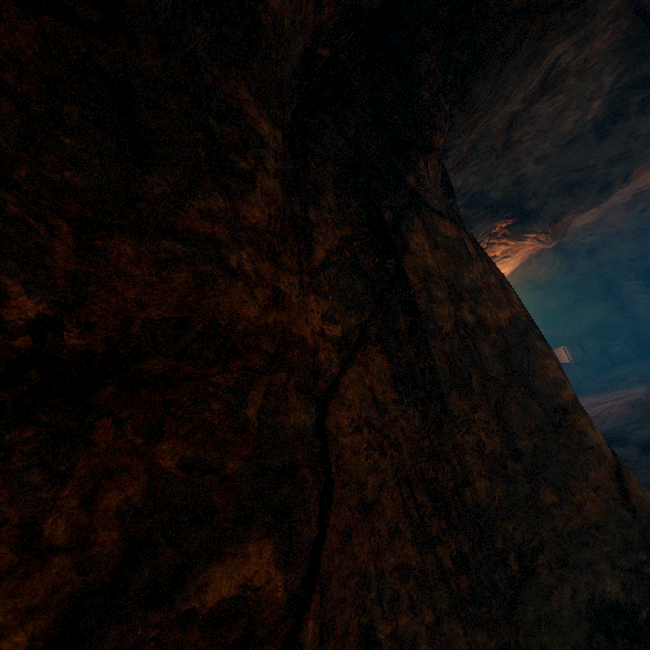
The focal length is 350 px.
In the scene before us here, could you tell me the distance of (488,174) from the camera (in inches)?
255

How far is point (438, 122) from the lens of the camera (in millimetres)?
3044

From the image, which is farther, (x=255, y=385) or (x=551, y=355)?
(x=551, y=355)

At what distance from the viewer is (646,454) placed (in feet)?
18.0

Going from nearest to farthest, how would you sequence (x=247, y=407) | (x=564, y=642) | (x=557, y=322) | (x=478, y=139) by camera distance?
(x=247, y=407)
(x=564, y=642)
(x=478, y=139)
(x=557, y=322)

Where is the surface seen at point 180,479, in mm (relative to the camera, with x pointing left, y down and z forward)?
(442, 470, 1072)

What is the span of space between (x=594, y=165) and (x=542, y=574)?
25.5 ft

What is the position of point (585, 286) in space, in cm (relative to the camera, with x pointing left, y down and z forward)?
(-1522, -225, 2104)

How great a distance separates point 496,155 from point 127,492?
273 inches

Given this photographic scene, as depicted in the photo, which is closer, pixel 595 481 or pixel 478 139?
pixel 595 481

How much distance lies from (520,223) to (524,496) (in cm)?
778

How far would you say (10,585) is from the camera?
0.76 metres

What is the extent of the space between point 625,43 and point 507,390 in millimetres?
5125

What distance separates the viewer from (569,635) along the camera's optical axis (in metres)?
2.16

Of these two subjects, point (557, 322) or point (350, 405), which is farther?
point (557, 322)

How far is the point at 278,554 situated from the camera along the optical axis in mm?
1250

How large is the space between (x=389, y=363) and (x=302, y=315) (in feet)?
2.64

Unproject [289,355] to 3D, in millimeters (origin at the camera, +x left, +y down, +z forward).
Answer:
(154, 127, 1489)

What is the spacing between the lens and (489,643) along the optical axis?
1.94 metres

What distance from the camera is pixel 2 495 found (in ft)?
2.56

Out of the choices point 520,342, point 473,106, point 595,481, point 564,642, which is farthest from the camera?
point 473,106

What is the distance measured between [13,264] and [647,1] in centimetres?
655

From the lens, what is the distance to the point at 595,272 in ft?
60.6
